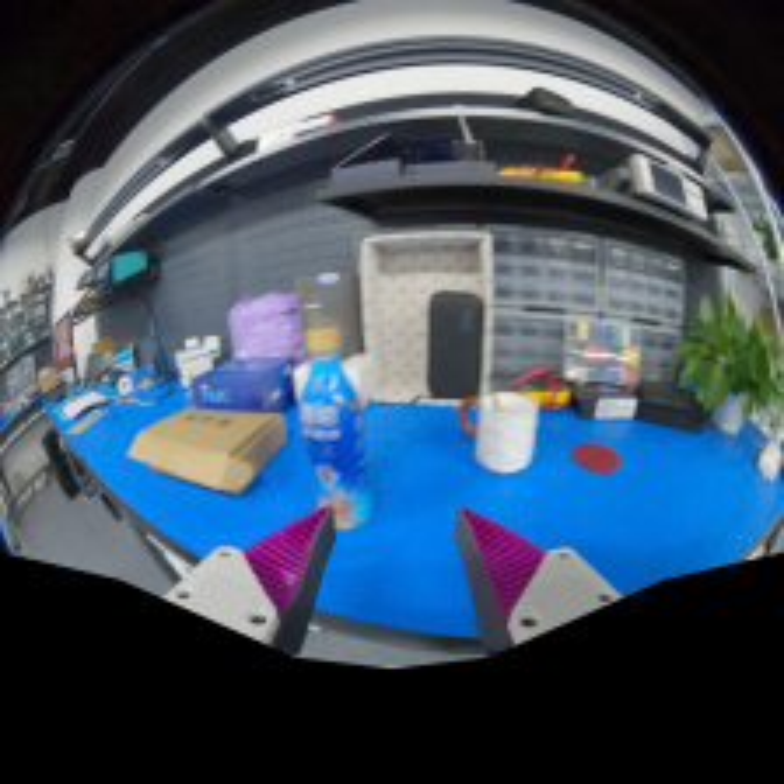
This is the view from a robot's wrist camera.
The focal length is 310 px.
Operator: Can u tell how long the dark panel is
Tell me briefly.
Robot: Best guess, 20.1 centimeters.
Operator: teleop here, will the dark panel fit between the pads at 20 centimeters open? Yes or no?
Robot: yes
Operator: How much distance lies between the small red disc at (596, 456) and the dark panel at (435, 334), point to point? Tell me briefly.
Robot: It's about 35.4 centimeters.
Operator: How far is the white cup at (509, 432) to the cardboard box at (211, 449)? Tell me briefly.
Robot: Close to 35.8 centimeters.
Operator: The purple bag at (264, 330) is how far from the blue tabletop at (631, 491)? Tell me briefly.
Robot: They're about 80.8 centimeters apart.
